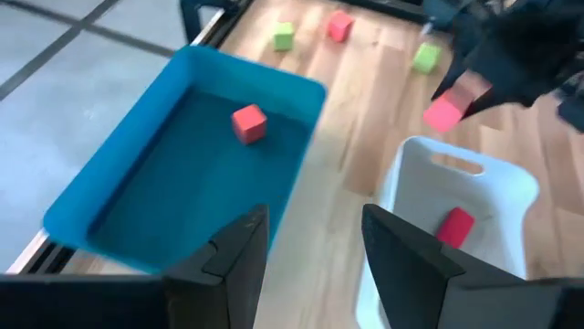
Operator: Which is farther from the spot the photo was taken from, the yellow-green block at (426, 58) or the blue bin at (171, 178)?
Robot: The yellow-green block, it's more distant.
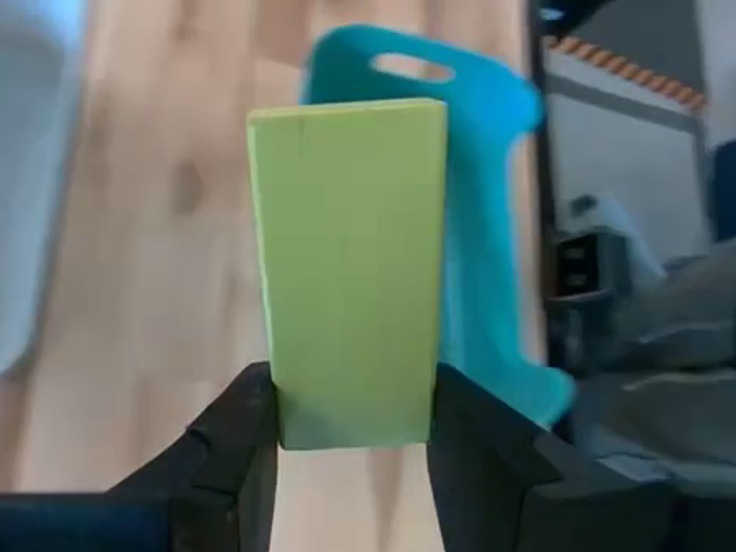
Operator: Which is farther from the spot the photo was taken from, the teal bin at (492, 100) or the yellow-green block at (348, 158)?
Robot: The teal bin, it's more distant.
